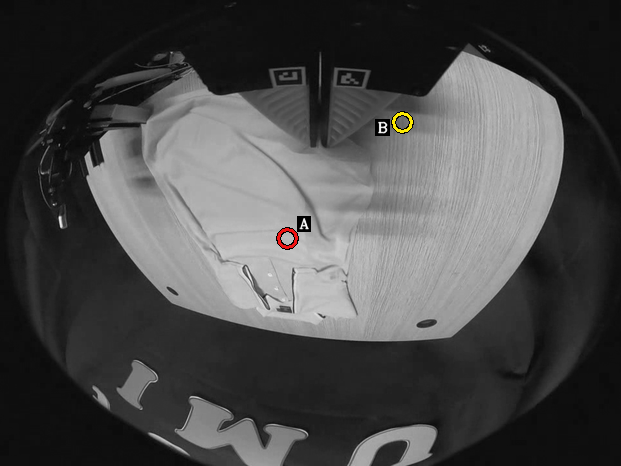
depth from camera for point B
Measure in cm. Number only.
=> 18.0
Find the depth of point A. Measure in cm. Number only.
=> 31.9
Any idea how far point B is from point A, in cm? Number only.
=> 24.3
